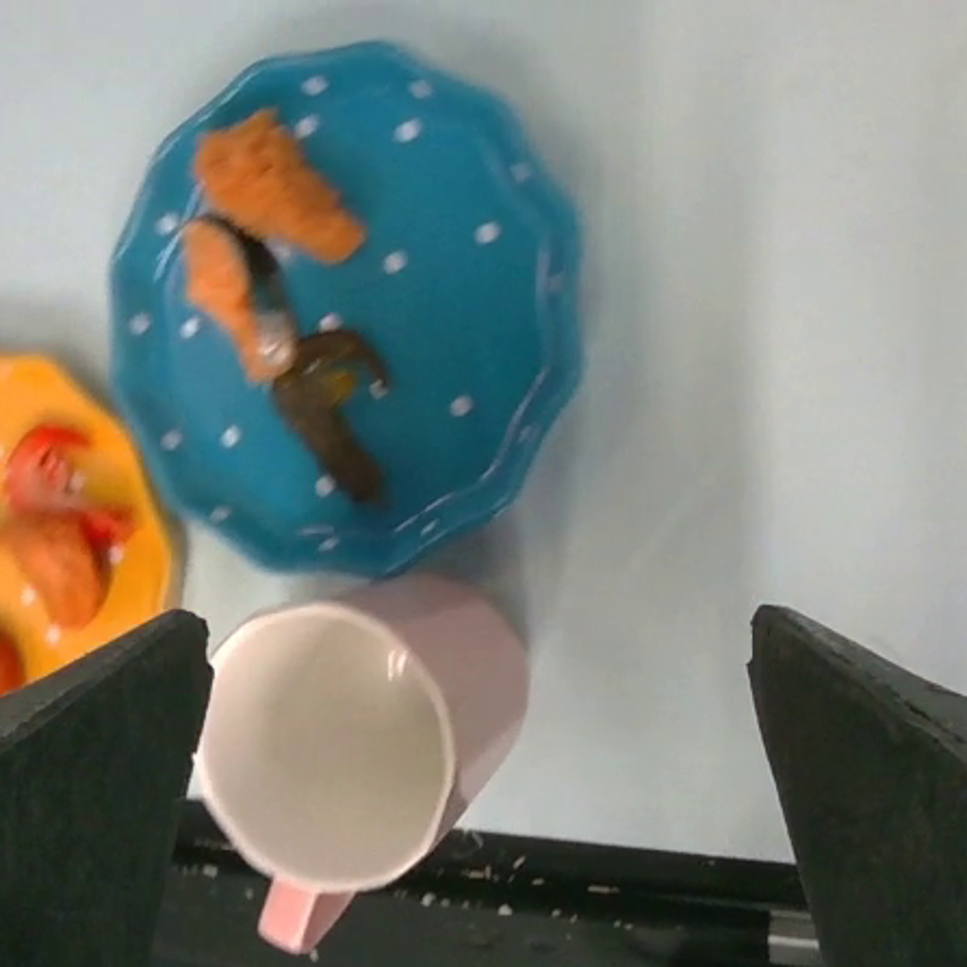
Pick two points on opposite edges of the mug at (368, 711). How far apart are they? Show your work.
Real size: about 11.1 cm
Opposite edges: (223, 832), (494, 608)
Size in pixels = sqrt((494 - 223)^2 + (832 - 608)^2) = 352 px
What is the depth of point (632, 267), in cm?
33.3
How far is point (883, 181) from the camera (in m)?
0.306
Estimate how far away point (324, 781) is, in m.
0.300
